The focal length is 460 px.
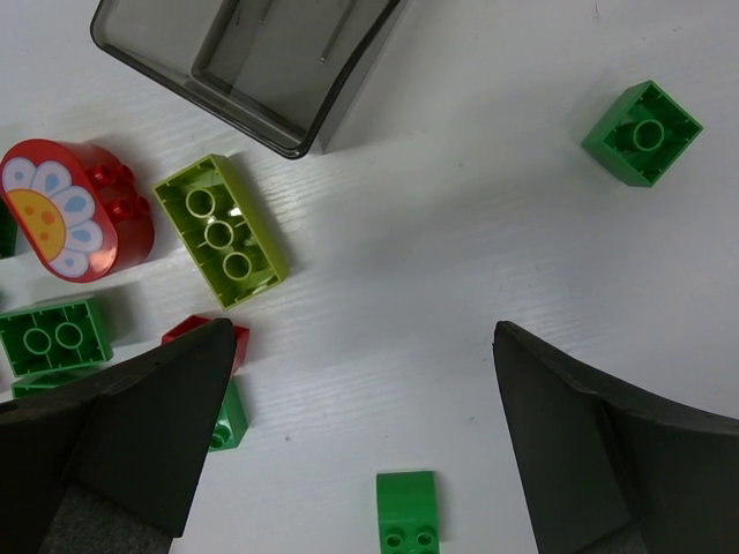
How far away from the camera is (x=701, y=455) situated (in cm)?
5.3

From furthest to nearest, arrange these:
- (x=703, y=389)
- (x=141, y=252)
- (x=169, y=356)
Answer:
(x=703, y=389), (x=141, y=252), (x=169, y=356)

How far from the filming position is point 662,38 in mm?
201

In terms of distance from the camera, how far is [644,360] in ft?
0.766

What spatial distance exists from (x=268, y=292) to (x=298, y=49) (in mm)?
116

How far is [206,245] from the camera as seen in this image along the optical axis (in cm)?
20.9

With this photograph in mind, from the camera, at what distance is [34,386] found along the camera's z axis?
20.9cm

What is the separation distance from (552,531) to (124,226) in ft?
0.645

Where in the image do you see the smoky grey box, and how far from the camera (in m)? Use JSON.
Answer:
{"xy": [254, 69], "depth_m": 0.206}

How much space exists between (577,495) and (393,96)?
17.7 cm

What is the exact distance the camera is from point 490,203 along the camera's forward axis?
0.218 meters

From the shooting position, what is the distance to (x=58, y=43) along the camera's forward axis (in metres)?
0.205

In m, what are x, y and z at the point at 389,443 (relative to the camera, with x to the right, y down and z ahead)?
(0.005, 0.093, 0.246)

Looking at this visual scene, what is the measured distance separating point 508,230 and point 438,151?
2.01 inches

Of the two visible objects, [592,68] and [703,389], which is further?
[703,389]

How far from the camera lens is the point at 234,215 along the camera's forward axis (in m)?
0.211

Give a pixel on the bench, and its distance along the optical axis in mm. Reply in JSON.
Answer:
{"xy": [461, 231], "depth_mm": 221}

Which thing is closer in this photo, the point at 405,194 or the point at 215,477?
the point at 405,194

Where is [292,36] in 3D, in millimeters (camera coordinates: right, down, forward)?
(-39, -107, 202)
